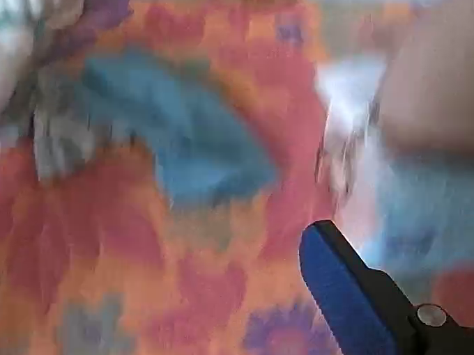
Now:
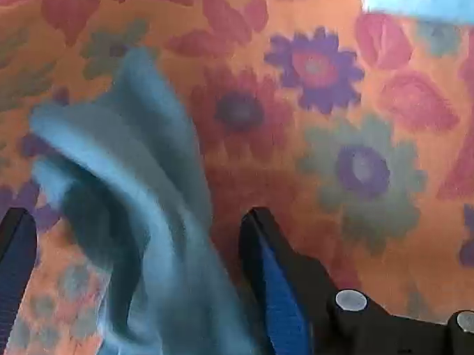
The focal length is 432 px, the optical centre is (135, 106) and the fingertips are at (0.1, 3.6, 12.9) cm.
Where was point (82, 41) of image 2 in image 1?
[55, 316]
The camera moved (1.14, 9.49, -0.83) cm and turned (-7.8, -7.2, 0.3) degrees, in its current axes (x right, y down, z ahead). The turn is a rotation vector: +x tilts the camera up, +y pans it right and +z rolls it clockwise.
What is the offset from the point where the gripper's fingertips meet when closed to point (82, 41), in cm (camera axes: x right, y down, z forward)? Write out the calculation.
In image 1: (55, 316)
Lens distortion: too large to triangulate
Depth ≈ 18.8 cm
Right of the camera = (x - centre x) * depth / focal length = (82 - 135) * 18.8 / 432 = -2.3 cm
Down from the camera = (y - centre y) * depth / focal length = (41 - 106) * 18.8 / 432 = -2.8 cm
Offset = (right, down, depth) - fingertips = (-2.3, -2.8, 18.8) - (0.1, 3.6, 12.9) = (-2.4, -6.4, 5.9) cm
Between the fingers? no
